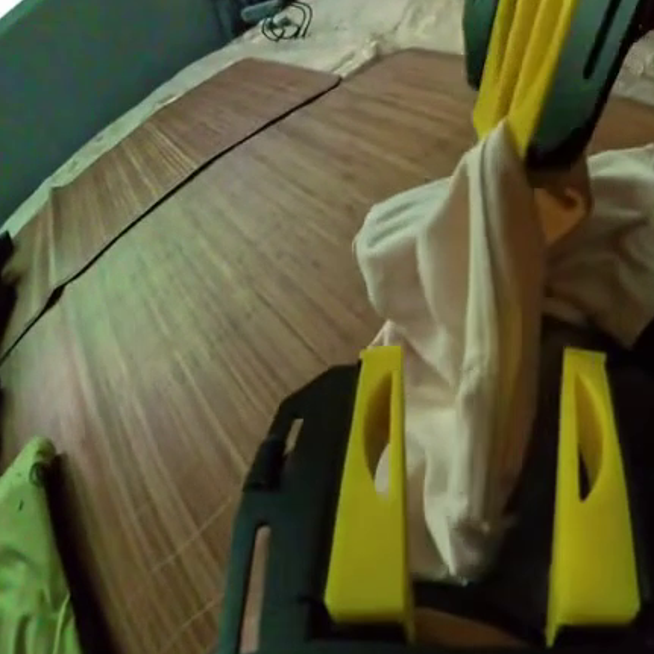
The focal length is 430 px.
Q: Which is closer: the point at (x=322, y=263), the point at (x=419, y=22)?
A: the point at (x=322, y=263)
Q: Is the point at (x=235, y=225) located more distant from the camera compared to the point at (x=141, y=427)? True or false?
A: true
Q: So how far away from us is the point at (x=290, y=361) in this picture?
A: ~96.0 cm
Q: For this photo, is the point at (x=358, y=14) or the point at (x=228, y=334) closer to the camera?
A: the point at (x=228, y=334)
